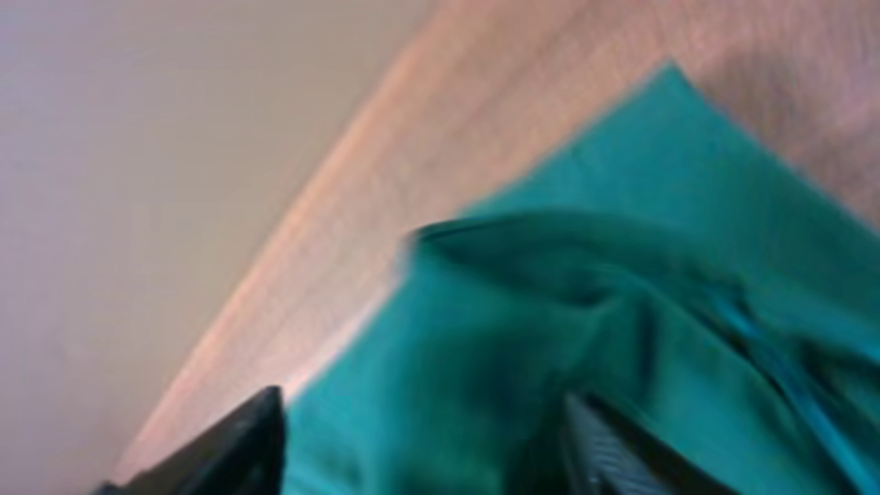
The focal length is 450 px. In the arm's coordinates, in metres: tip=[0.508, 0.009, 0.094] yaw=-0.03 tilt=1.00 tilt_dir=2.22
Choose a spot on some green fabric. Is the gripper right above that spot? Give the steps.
Green fabric: at (655, 281)
Going straight down, the gripper lands at: (622, 398)
Gap right in the picture: about 0.017 m
Gap up in the picture: about 0.041 m
Picture right, in the arm's axes = (cos(yaw), sin(yaw)) = (cos(-0.03), sin(-0.03)) = (1.000, -0.030)
Picture up, in the arm's axes = (-sin(yaw), cos(yaw)) = (0.030, 1.000)
Move = gap right * picture right + gap up * picture up = 0.017 * (1.000, -0.030) + 0.041 * (0.030, 1.000) = (0.018, 0.040) m
New position = tip + move = (0.508, 0.009) + (0.018, 0.040) = (0.526, 0.049) m
Distance to move = sqrt(0.018^2 + 0.040^2) = 0.044 m
Lined up (within 0.02 m)? 0.044 >= 0.02, so no
